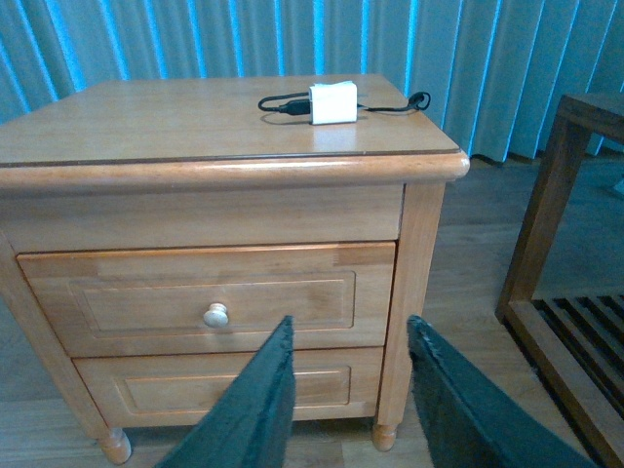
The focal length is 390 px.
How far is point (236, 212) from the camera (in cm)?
35.4
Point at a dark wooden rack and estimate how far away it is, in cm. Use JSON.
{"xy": [542, 210], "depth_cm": 69.6}
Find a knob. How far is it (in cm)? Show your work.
Pixel: (215, 315)
Opposite edges: (215, 303), (215, 328)
Span in pixels = 328 − 303 = 25 px
Real span ≈ 2.5 cm
Distance = focal length × real span ÷ span in pixels = 390 × 2.5 ÷ 25 = 39.0 cm
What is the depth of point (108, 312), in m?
0.409
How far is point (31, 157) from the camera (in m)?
0.332
